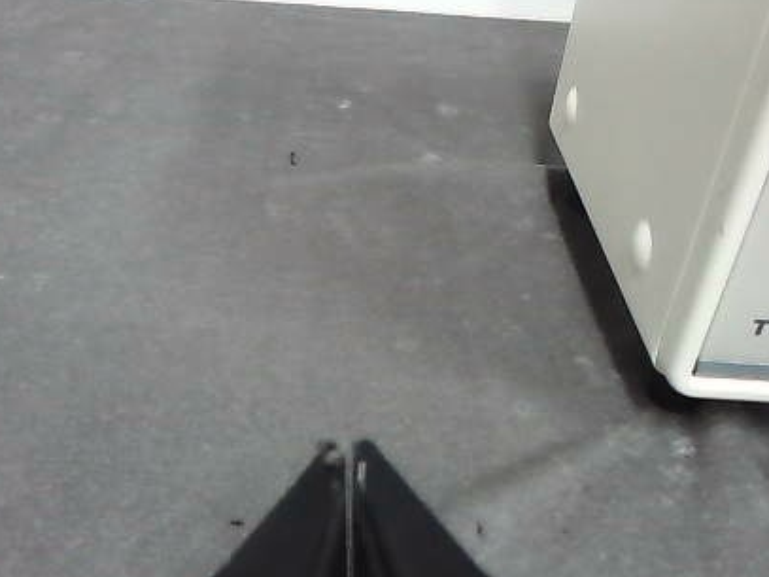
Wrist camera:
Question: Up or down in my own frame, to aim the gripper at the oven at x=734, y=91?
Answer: up

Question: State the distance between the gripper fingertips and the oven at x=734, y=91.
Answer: 17 cm

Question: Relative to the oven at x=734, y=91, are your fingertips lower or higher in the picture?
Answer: lower

